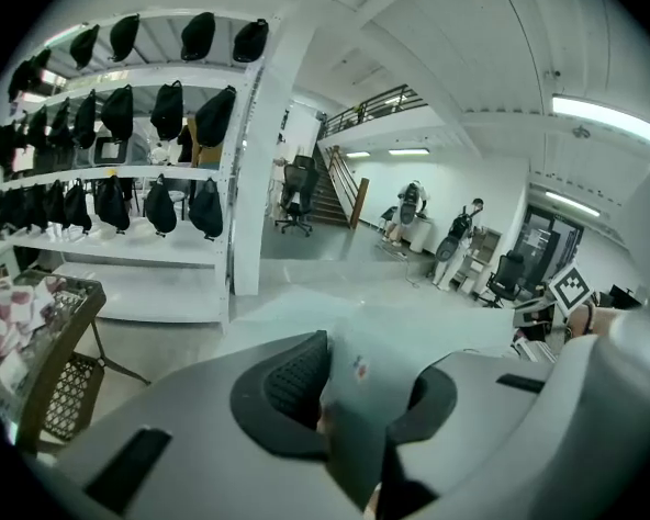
front-most of the point at (460, 298), the point at (416, 227): The point at (460, 298)
estimated 3D distance, the point at (372, 111) to the point at (433, 165): 2.18 m
real distance the point at (406, 291) to the point at (253, 164): 2.34 m
3D dist the point at (367, 134) to the point at (460, 298): 4.15 m
camera depth of the point at (367, 134): 3.39 m
the point at (406, 291) z distance from camera: 2.20 m
nearer item, the point at (433, 165) vs the point at (253, 164): The point at (253, 164)
